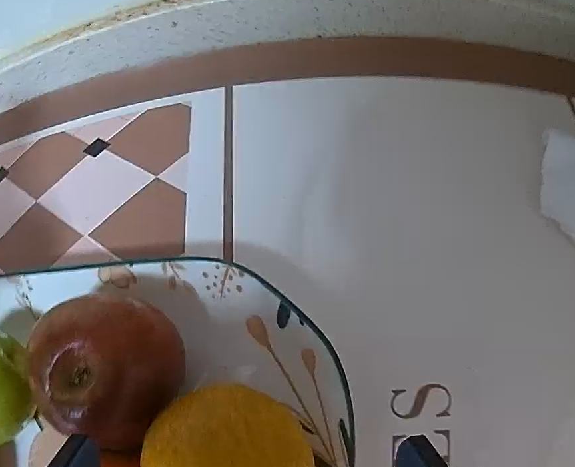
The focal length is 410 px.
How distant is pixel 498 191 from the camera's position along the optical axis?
20.1cm

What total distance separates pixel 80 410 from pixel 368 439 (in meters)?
0.121

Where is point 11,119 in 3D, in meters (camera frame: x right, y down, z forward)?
(-0.202, -0.100, 0.255)

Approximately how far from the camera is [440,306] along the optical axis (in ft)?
0.595

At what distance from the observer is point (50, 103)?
0.828 ft

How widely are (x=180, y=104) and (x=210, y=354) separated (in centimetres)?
15.1

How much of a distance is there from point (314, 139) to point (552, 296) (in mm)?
149

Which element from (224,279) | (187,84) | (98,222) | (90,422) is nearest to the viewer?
(90,422)

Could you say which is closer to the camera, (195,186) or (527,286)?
(527,286)

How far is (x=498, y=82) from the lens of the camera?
0.750ft

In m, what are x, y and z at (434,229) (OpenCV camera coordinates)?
(0.072, -0.004, 0.195)

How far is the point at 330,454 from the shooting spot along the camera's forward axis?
140 mm

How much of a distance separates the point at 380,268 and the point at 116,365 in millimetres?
124

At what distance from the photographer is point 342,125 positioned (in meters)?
0.221

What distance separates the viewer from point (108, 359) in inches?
4.80

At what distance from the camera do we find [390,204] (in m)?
0.202

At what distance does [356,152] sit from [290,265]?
0.071 m

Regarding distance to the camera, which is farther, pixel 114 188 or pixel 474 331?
pixel 114 188

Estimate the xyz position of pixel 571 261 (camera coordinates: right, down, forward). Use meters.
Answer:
(0.154, 0.005, 0.184)

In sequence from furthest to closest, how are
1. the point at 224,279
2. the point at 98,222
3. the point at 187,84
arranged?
the point at 187,84
the point at 98,222
the point at 224,279

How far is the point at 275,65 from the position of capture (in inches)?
9.47

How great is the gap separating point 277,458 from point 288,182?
13.8 centimetres

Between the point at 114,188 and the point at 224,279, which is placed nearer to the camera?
the point at 224,279
